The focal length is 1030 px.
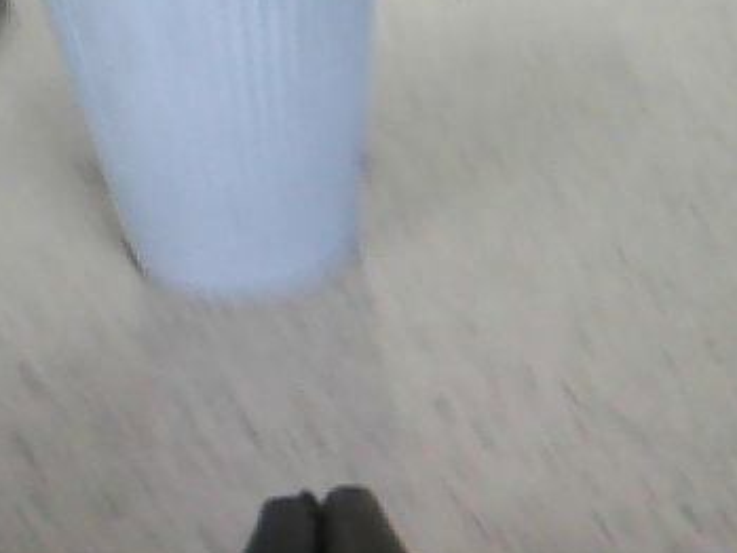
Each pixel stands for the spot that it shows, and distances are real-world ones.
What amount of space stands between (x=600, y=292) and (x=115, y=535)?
0.400 feet

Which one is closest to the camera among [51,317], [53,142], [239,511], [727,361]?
[239,511]

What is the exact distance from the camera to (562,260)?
0.25m

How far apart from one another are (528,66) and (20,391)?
214 mm

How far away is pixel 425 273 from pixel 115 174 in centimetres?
7.7

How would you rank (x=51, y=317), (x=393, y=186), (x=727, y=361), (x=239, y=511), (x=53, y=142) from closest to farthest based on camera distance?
(x=239, y=511) < (x=727, y=361) < (x=51, y=317) < (x=393, y=186) < (x=53, y=142)

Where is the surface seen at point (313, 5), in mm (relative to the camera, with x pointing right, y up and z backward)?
(-11, 52, -199)

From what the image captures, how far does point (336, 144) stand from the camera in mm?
226

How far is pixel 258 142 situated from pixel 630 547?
0.347ft

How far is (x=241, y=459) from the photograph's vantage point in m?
0.20

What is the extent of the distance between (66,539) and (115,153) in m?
0.08

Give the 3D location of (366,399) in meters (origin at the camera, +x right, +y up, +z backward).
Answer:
(0.000, -0.025, -0.211)

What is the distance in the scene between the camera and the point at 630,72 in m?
0.35

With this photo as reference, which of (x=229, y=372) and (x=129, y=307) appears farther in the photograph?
(x=129, y=307)

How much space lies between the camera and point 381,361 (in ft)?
0.73

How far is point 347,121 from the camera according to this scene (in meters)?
0.23

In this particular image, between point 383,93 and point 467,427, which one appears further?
point 383,93

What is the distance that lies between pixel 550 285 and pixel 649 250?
0.096 ft

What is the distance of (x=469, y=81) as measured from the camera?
0.35 meters

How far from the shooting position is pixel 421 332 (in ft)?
0.75

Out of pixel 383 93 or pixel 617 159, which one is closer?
pixel 617 159

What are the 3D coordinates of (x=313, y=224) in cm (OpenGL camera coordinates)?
(-1.3, 1.2, -23.4)

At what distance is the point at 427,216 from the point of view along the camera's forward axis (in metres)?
0.27
